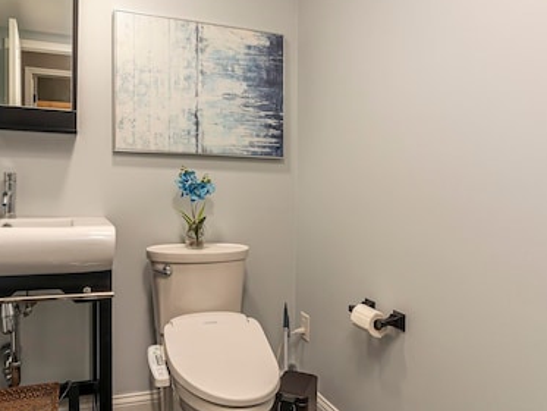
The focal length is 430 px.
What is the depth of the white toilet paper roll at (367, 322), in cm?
146.4
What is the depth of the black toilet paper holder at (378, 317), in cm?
142.4
